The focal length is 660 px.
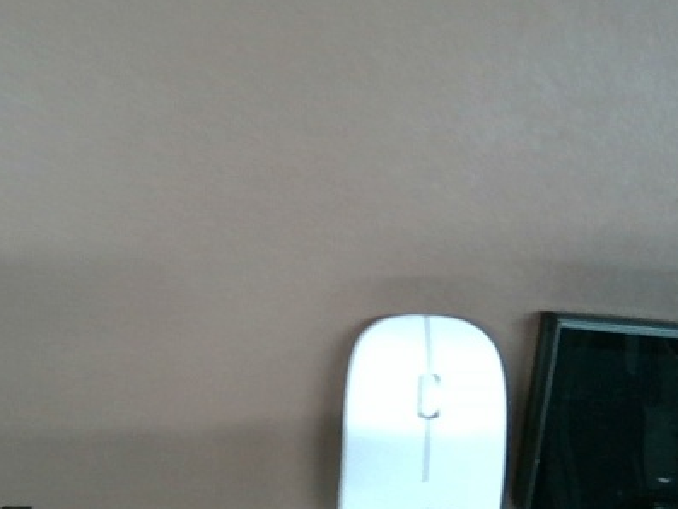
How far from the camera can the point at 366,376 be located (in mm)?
233

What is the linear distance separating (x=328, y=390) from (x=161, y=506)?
8.0cm

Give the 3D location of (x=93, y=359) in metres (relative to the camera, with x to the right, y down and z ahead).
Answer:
(-0.093, 0.040, 0.241)

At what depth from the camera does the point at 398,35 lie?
24.2 centimetres

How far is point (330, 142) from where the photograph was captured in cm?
24.3

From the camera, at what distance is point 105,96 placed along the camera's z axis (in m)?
0.235

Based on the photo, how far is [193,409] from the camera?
0.804 feet

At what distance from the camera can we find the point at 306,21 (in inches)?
9.42

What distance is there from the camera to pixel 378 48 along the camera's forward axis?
0.793ft

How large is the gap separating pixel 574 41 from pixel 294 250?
0.123m

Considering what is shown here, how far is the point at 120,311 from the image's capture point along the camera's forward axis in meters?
0.240

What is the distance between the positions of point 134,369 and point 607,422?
175 mm

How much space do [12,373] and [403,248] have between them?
6.11 inches

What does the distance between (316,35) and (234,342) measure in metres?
0.115

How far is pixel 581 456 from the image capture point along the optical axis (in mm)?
245

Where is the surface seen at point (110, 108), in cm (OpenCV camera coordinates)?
(-8.3, -5.3, 23.6)

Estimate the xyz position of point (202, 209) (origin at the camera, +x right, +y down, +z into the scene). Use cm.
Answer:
(-5.0, -1.6, 24.0)

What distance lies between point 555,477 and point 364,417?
0.075m
